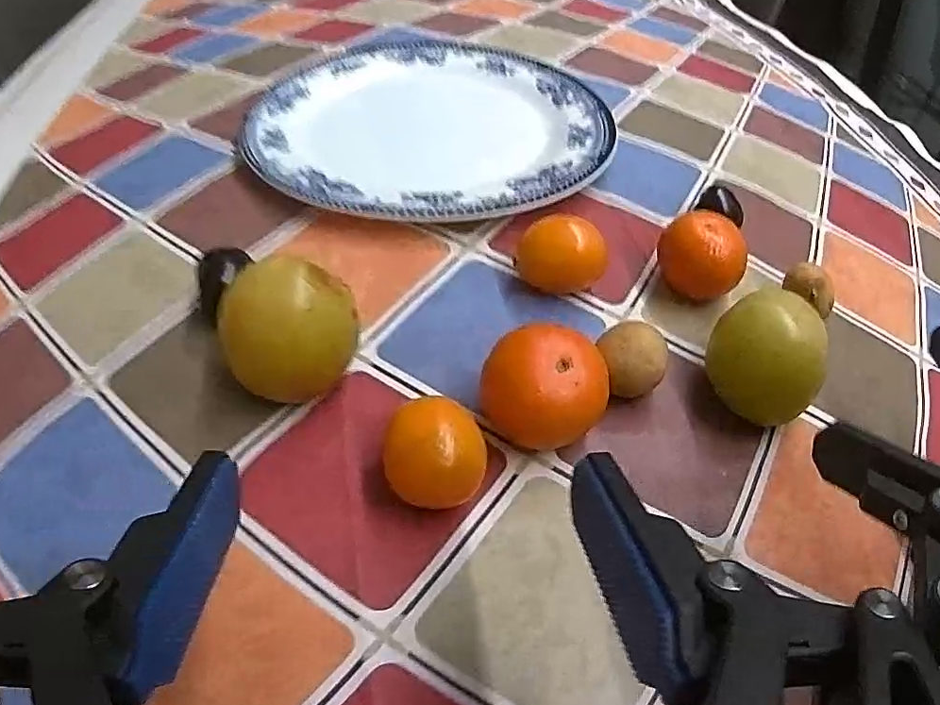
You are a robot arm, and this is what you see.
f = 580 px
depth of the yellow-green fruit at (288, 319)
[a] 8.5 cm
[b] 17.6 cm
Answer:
b
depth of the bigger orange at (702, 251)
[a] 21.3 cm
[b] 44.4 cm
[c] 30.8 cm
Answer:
a
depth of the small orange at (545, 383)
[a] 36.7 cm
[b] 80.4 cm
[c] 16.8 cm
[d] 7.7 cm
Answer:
c
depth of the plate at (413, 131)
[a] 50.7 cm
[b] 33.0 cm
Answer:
b
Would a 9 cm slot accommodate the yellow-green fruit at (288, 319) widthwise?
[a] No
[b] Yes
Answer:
b
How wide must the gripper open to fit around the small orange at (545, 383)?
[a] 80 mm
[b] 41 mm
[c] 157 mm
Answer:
b
